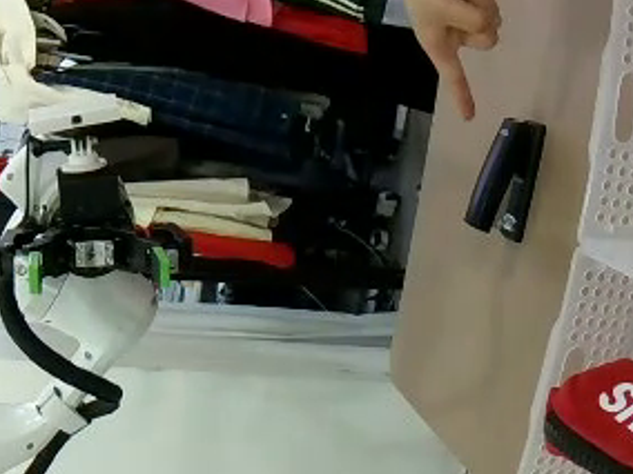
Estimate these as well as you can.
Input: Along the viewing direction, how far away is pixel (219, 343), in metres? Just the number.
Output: 2.12
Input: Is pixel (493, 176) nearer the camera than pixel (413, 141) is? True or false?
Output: True.
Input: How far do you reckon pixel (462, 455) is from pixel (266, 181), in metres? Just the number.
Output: 1.32
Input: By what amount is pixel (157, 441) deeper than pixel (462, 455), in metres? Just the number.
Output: 1.08
